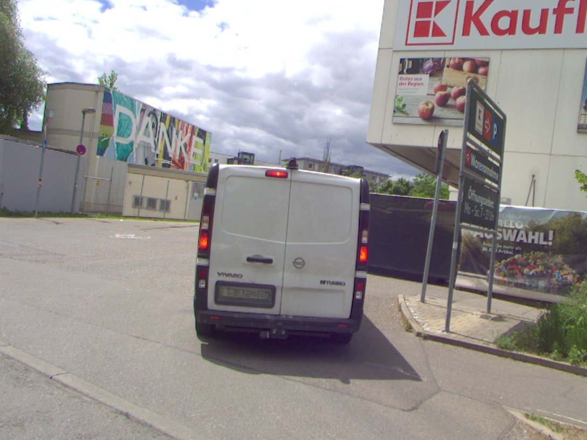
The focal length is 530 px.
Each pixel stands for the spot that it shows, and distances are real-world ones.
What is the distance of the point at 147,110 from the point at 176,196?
15.9 m

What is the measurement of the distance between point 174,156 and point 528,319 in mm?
54201

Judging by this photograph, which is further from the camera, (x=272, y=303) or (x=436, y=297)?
(x=436, y=297)

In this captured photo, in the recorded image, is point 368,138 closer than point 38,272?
No

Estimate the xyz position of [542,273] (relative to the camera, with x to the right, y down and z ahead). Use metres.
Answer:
(5.35, 1.10, 10.90)

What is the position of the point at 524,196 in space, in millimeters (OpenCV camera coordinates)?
(8279, -824, 18329)

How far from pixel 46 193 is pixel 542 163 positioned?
18.6 meters

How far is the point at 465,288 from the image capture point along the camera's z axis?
1195 cm

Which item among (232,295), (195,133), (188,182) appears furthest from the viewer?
(195,133)

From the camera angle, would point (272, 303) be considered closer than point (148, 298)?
Yes

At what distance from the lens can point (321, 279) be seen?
17.9 ft

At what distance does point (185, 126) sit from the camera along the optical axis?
60873mm

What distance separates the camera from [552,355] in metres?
6.12

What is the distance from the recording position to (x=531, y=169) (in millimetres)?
18279

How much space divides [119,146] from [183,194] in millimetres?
12610

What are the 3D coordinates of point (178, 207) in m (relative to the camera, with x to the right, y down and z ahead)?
(-8.62, -0.87, 41.02)

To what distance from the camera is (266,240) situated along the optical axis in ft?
17.8

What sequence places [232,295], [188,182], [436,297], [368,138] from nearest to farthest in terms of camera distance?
[232,295] < [436,297] < [368,138] < [188,182]

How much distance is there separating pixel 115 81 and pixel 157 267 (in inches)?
2964

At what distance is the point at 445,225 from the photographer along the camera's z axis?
12245 millimetres

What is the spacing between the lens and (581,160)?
17.5 meters

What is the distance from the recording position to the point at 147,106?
53.2 m

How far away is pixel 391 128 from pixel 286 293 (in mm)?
16698
